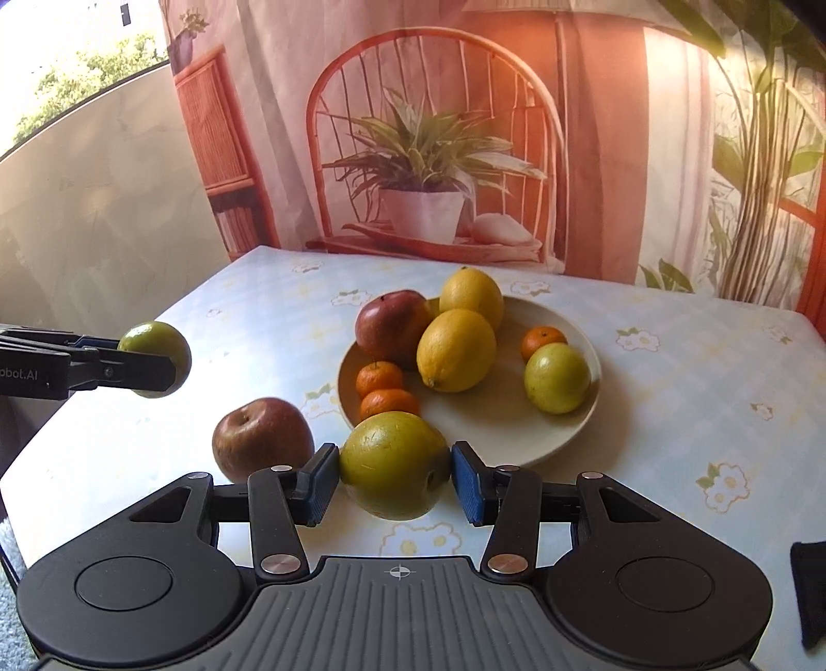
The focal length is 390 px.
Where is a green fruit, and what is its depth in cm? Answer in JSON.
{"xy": [394, 464], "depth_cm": 12.5}
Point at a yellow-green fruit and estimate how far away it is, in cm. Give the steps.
Location: (471, 289)
Edges: (444, 285), (504, 306)
Apparent size = √((504 - 444)² + (306 - 285)²) = 64 px
True size ≈ 5.3 cm
Distance from the camera = focal length · true size / apparent size = 390 · 5.3 / 64 = 32.3 cm
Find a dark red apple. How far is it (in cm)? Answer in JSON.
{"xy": [268, 432], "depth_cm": 21.6}
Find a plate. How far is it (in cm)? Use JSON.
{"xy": [494, 415], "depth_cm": 26.4}
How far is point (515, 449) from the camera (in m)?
0.236
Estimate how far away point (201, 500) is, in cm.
7.4
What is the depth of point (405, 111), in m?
0.460
